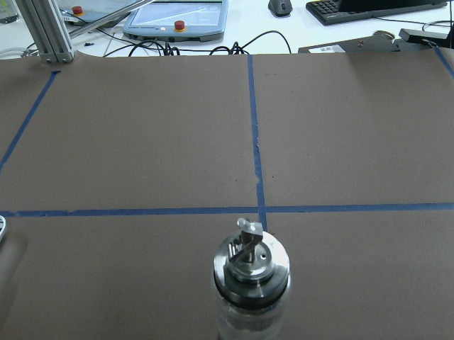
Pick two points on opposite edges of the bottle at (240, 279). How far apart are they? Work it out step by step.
Actual size ≈ 5.1 cm
Edges: (214, 279), (290, 279)
Size in the image = 290 - 214 = 76 px
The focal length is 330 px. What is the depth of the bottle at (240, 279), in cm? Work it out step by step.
Depth = focal length · actual size / size in the image = 330 · 5.1 / 76 = 22.1 cm
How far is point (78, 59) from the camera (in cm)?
69.3
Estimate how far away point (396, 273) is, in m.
0.385
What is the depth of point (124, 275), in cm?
38.9
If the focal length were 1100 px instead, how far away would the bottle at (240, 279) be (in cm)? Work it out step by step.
Depth = focal length · actual size / size in the image = 1100 · 5.1 / 76 = 73.8 cm
